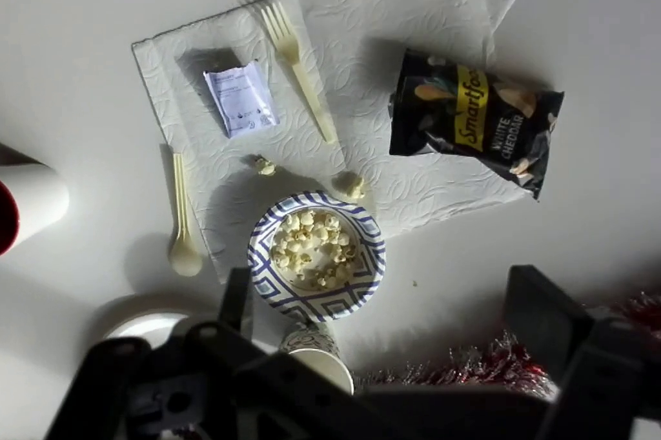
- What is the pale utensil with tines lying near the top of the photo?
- It is a fork.
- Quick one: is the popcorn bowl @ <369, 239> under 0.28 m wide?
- Yep
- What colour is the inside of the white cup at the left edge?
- The inside of the cup is red.
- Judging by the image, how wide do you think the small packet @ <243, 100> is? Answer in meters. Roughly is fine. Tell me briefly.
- Roughly 0.06 m.
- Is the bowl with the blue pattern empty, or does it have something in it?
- It has popcorn in it
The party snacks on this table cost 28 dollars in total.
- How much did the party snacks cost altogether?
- The party snacks cost 28 dollars in total.
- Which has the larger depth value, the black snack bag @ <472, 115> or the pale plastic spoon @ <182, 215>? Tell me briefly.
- The pale plastic spoon is further away.
